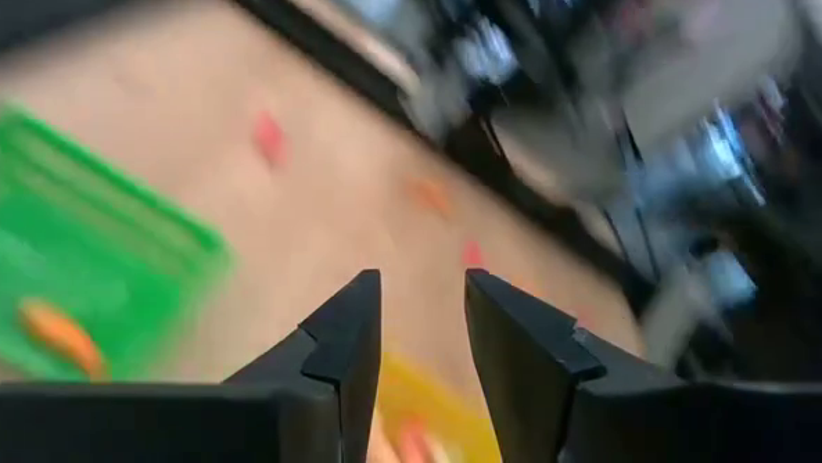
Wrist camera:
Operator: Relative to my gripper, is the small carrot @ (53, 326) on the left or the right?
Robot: Left
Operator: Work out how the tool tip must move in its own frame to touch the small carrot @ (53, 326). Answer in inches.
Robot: Left by 7.6 inches; down by 3.4 inches; forward by 4.5 inches
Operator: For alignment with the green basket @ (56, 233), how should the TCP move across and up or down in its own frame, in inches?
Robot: Left by 8.5 inches; down by 1.9 inches
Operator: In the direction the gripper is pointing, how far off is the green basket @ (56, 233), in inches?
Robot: 6.3 inches
